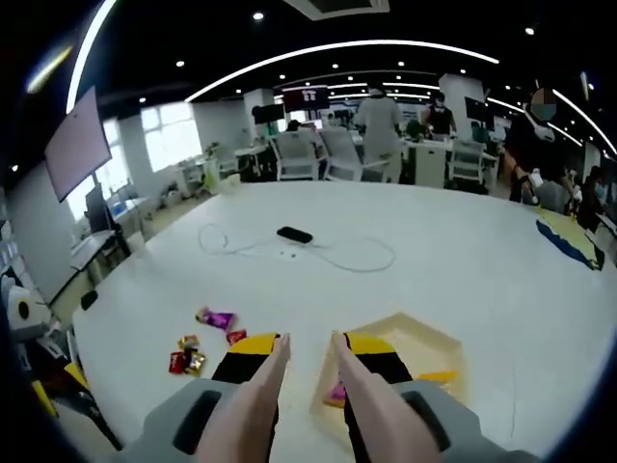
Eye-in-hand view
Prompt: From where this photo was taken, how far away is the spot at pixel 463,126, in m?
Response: 2.902

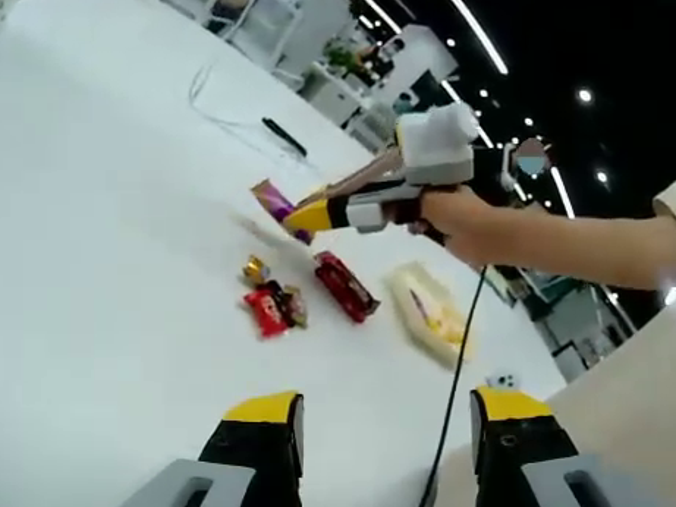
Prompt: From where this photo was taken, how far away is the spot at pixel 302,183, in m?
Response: 0.528

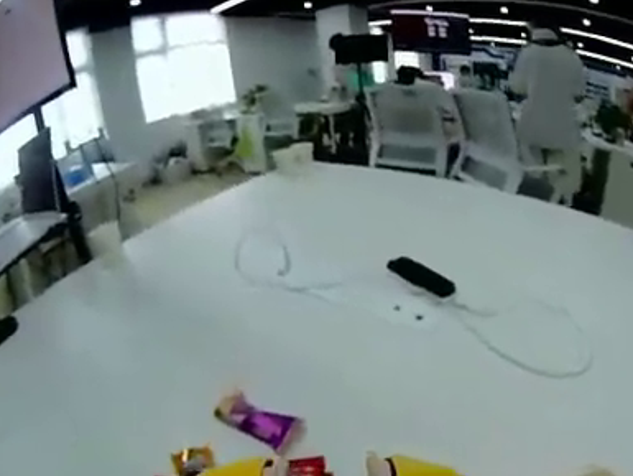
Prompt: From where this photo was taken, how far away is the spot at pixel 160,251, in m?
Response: 0.701

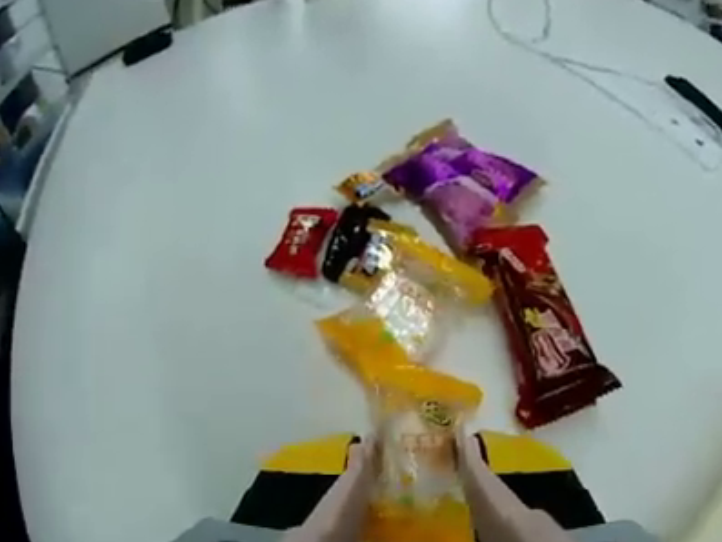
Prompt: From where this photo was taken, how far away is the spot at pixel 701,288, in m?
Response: 0.162

